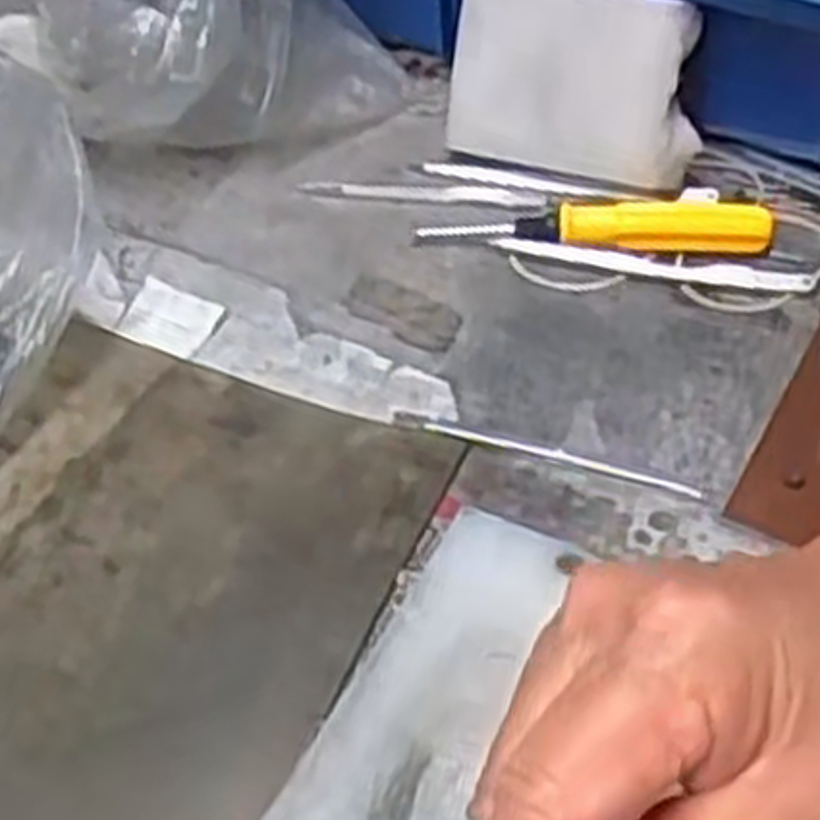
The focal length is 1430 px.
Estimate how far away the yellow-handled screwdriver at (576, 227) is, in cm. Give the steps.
Edges: (419, 229), (773, 245)
Real size across the line of sight ≈ 11.8 cm
Apparent size = √((773 − 419)² + (245 − 229)²) = 354 px
Depth = focal length × real size ÷ apparent size = 1430 × 11.8 ÷ 354 = 47.7 cm
